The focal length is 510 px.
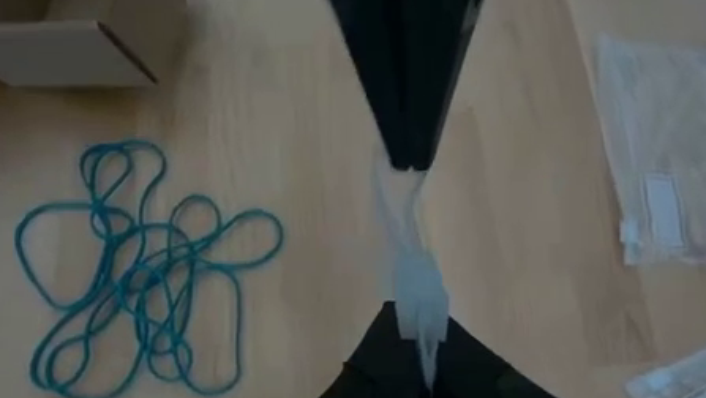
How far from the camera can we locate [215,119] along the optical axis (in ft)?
1.077

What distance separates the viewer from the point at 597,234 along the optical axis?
0.316 m

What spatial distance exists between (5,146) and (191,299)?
149 mm

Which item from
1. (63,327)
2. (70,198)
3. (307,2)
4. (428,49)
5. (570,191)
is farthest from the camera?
(307,2)

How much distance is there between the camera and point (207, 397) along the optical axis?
0.887 ft

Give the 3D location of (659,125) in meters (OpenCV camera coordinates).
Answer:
(0.211, -0.050, 0.346)

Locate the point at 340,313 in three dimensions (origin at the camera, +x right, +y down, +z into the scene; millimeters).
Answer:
(-7, 66, 290)

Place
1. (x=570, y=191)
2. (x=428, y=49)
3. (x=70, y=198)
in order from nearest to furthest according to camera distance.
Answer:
(x=428, y=49), (x=70, y=198), (x=570, y=191)

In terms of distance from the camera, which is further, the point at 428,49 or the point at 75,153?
the point at 75,153

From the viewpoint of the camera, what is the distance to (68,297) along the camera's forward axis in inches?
11.20

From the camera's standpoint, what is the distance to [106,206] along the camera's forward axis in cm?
30.5

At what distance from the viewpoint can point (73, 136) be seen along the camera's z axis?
12.54 inches

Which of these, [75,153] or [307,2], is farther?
[307,2]

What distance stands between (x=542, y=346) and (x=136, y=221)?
0.248 metres

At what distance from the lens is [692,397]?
0.929ft

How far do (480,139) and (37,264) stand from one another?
276mm

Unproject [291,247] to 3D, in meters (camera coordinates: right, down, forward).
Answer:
(-0.036, 0.029, 0.302)

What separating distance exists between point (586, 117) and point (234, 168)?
9.27 inches

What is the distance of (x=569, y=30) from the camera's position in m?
0.370

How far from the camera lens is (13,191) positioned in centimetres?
30.4

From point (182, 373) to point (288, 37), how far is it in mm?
223

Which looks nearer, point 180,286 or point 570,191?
point 180,286

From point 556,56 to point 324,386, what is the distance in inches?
10.71
